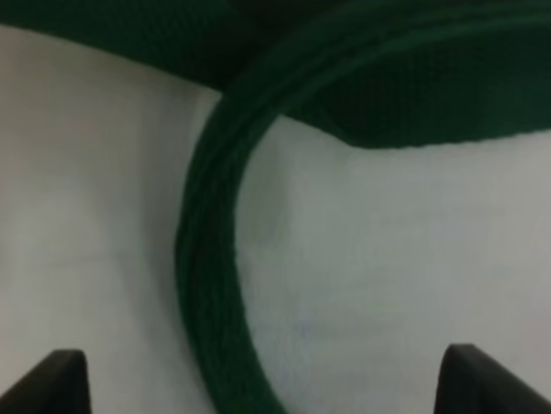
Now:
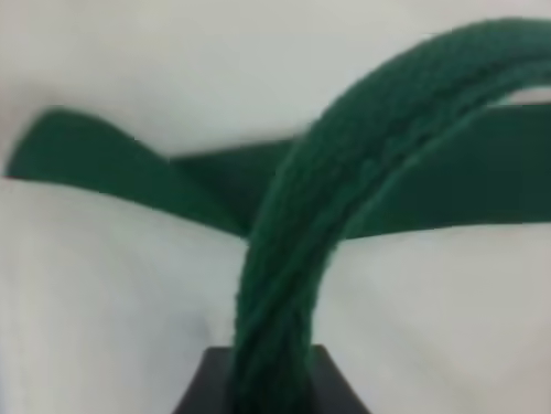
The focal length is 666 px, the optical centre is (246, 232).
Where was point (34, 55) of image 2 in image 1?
out of view
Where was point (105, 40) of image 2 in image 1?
out of view
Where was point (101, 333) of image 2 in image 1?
[77, 275]
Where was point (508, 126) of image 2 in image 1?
out of view
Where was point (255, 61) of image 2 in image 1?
out of view
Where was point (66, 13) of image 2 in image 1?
out of view
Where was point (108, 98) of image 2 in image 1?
out of view
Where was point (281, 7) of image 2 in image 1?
out of view
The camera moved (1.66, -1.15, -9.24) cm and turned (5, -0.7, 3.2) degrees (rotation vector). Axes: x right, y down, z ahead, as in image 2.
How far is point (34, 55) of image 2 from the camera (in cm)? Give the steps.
Same point in image 1: out of view, so can't triangulate
Depth ≈ 24.8 cm
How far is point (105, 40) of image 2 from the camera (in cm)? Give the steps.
Same point in image 1: out of view, so can't triangulate
Depth ≈ 24.8 cm
